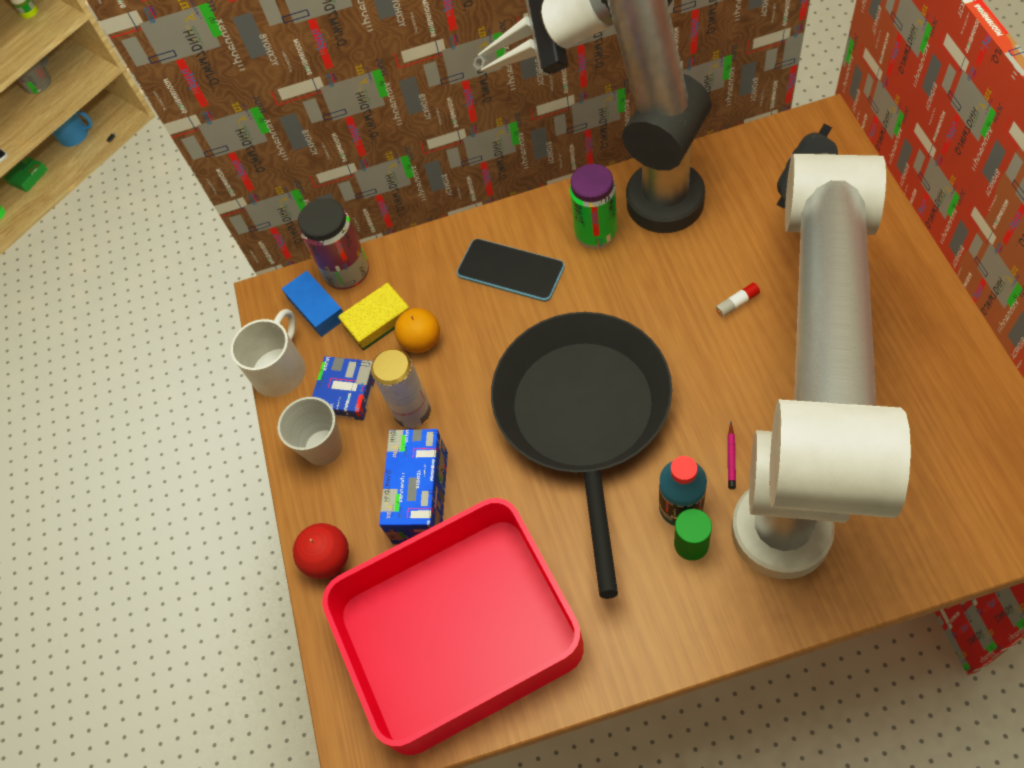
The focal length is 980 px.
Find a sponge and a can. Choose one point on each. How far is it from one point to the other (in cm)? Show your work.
Sponge: at (373, 316), depth ≈ 140.8 cm
Can: at (401, 388), depth ≈ 124.6 cm
Difference in the image plane ≈ 11.8 cm
Depth difference = 140.8 - 124.6 = 16.2 cm
Distance = √(difference in the image plane² + depth difference²) = √(11.8² + 16.2²) = 20.0 cm
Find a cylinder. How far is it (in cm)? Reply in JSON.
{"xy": [692, 534], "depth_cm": 115.7}
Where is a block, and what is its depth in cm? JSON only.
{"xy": [313, 303], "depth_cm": 143.2}
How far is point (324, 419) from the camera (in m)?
1.33
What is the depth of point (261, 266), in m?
1.75
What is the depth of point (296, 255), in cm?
174.7
